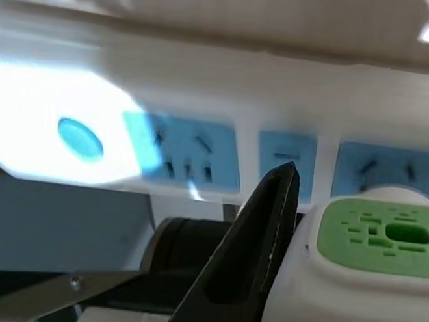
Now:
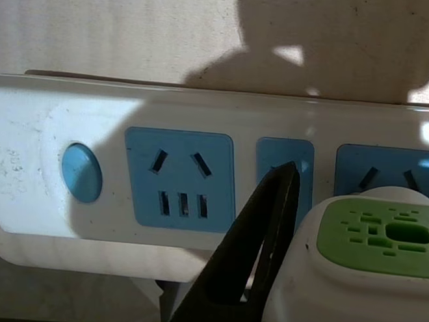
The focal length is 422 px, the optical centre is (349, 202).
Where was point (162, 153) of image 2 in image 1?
moved
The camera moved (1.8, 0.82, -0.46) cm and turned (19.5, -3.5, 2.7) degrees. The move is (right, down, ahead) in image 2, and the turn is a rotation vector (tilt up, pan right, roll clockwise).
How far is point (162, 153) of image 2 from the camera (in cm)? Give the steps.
Same point in image 1: it moved, so can't triangulate
Depth ≈ 14.4 cm
